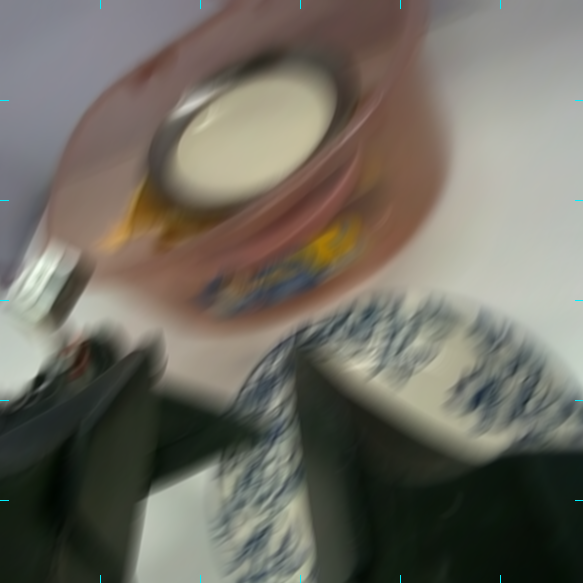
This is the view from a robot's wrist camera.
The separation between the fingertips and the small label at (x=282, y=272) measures 29 cm.
